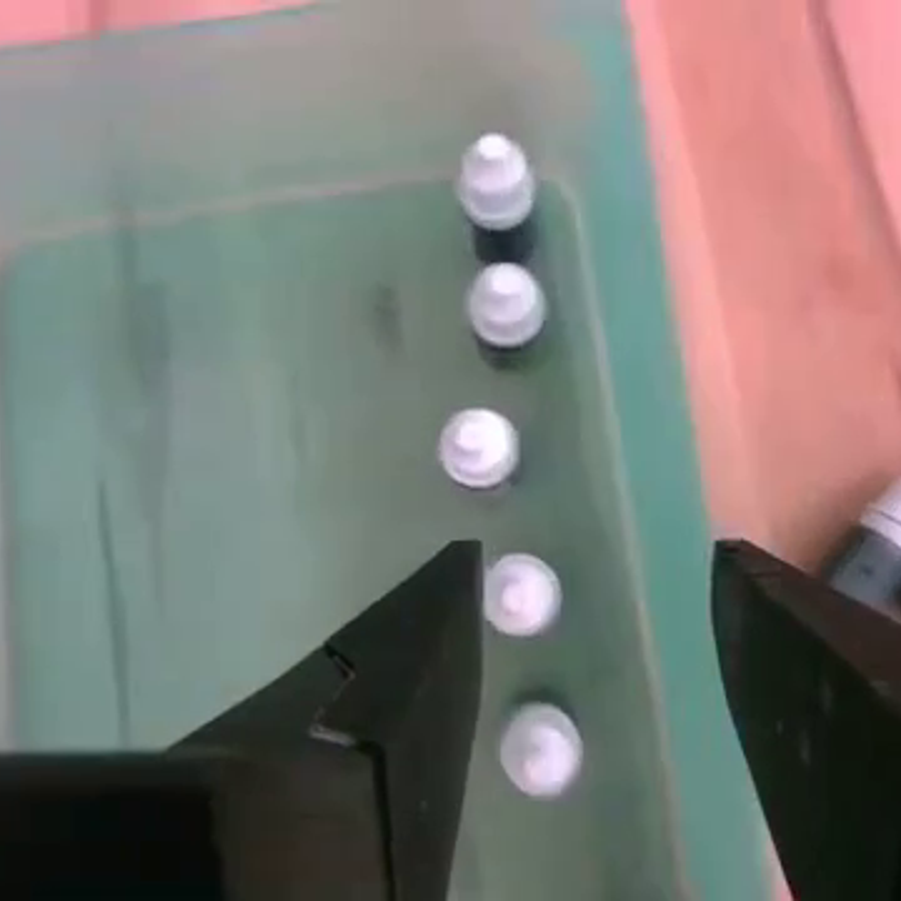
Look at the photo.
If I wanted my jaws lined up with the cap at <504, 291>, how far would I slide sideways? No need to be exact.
left by 2 cm
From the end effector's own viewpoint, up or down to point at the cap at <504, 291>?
up
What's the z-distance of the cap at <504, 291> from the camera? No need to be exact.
18 cm
